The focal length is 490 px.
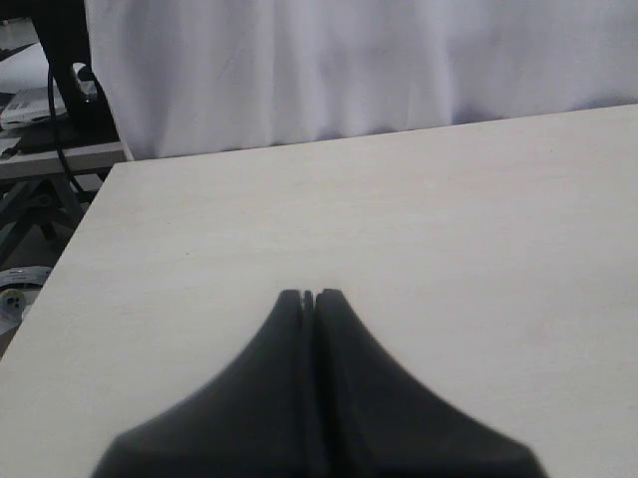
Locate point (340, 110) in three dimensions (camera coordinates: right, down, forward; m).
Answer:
(0.032, -0.146, 0.671)

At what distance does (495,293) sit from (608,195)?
0.666ft

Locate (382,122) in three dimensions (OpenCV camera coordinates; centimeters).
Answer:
(9.1, -13.1, 68.4)

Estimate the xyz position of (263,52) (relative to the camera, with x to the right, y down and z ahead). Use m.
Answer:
(-0.067, -0.206, 0.617)

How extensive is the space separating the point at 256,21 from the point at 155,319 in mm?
375

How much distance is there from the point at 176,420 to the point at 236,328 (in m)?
0.349

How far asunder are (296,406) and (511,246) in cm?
42.9

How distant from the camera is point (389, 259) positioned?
0.456 metres

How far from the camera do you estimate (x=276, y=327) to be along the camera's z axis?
0.094m

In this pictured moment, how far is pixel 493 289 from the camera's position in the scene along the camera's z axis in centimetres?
40.9

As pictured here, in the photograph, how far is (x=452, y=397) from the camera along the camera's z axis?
327 millimetres

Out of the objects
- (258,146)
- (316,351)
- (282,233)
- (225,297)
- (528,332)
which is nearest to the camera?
(316,351)

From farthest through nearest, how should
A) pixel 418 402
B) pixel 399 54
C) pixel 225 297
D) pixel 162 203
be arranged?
pixel 399 54 → pixel 162 203 → pixel 225 297 → pixel 418 402

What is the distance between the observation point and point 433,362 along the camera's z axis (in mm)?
352

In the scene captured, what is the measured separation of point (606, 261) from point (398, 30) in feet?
1.193

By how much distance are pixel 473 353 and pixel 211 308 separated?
0.706 feet

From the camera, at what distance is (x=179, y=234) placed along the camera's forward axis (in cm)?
52.7

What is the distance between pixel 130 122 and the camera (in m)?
0.679

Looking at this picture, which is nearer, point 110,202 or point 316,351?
point 316,351

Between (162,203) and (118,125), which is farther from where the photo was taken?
(118,125)

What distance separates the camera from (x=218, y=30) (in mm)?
606

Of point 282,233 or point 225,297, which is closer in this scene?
point 225,297

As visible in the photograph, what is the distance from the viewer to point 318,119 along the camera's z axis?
674 millimetres
